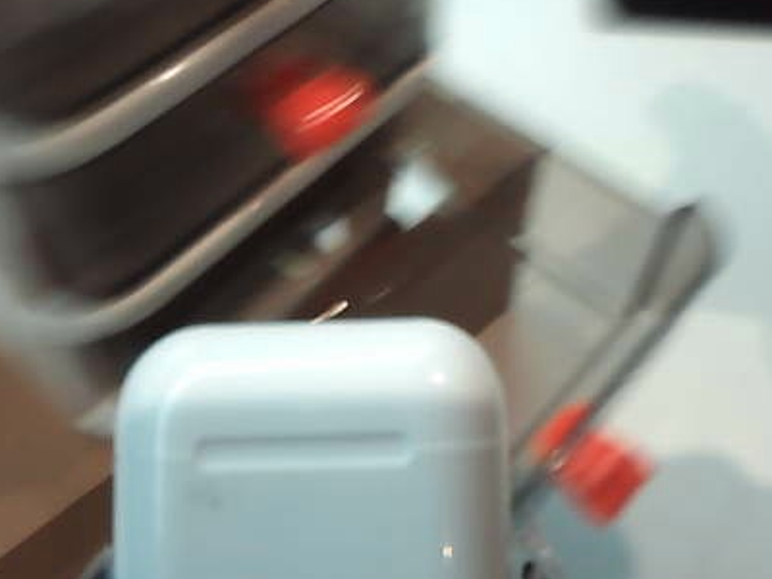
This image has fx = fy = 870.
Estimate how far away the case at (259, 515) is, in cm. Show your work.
Real size ~ 4.3 cm
Edges: (114, 515), (510, 515)
Size in pixels = 510 - 114 = 396 px
Distance from the camera = focal length * real size / size in pixels = 870 * 4.3 / 396 = 9.4 cm
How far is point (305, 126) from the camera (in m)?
0.200
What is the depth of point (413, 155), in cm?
29.7
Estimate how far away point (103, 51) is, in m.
0.158
